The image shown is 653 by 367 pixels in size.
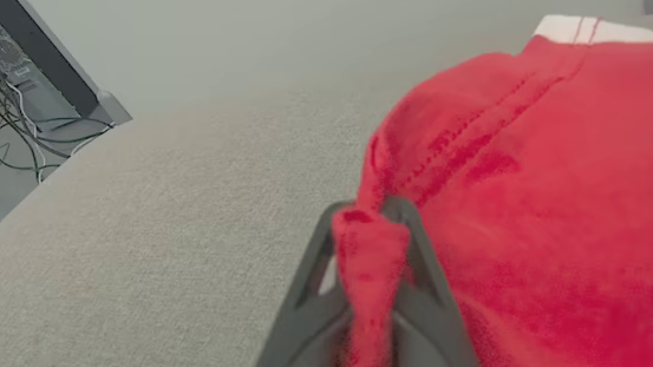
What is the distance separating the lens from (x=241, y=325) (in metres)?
0.260

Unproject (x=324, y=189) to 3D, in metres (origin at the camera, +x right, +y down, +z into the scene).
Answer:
(-0.001, 0.003, 0.312)

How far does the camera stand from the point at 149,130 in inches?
20.54

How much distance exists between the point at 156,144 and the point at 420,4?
377mm

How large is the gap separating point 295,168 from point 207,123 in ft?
0.510

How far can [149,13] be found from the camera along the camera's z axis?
0.899m

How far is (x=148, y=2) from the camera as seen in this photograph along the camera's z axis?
2.899 ft

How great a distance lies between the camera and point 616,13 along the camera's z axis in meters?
0.601

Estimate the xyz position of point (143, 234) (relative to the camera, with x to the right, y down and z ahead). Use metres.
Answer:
(-0.112, 0.031, 0.366)

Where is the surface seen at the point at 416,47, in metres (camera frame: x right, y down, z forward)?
(0.116, -0.175, 0.742)

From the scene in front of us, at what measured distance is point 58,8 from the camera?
0.980 meters

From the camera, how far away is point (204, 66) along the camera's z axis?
93.9 cm

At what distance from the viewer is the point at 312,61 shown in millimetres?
835

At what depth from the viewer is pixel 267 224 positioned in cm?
30.9
